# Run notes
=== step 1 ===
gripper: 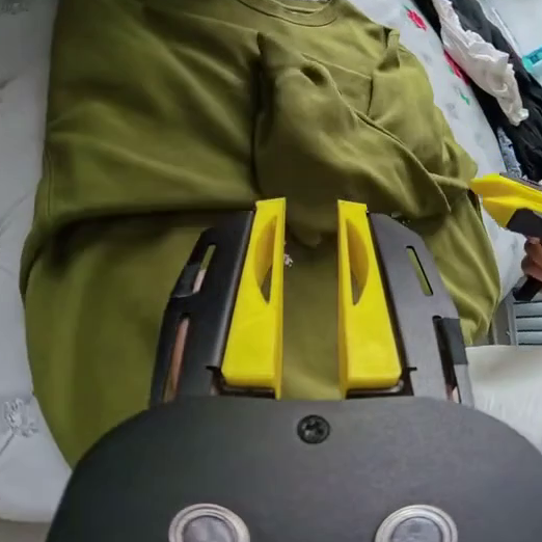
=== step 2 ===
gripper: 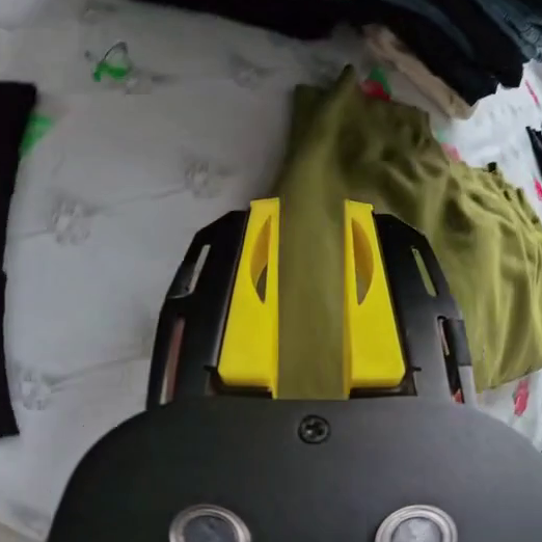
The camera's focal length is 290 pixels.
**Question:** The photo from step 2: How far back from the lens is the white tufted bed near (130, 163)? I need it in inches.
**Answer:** 10.8 inches or so.

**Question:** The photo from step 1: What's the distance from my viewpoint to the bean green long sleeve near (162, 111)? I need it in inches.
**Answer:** Its depth is about 10.7 inches.

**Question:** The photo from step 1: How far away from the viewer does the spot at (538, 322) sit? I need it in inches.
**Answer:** 69.7 inches.

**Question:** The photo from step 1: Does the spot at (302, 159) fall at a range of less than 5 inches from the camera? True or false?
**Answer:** False.

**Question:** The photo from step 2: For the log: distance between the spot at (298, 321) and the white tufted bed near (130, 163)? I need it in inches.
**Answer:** roughly 9.2 inches

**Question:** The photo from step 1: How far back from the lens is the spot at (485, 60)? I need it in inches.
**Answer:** Roughly 23.3 inches.

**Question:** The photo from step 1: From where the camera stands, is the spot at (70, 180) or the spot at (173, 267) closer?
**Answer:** It looks like the spot at (70, 180) is nearer.

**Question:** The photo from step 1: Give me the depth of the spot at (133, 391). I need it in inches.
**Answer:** It's roughly 10.6 inches from the lens.

